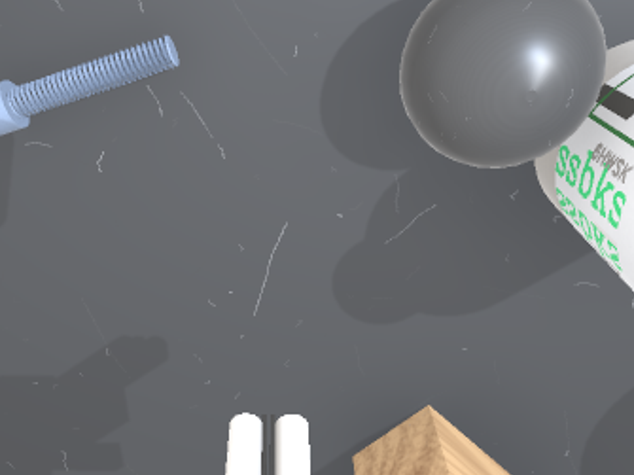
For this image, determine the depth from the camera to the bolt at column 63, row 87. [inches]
6.1 inches
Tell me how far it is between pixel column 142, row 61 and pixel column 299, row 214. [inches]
2.4 inches
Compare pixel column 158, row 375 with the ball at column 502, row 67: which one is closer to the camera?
the ball at column 502, row 67
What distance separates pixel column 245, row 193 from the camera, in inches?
7.0 inches
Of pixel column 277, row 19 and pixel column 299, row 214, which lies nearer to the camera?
pixel column 277, row 19
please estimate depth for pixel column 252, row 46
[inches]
6.3 inches
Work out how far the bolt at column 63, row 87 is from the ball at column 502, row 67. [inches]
4.0 inches
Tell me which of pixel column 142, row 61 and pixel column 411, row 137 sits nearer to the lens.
pixel column 142, row 61
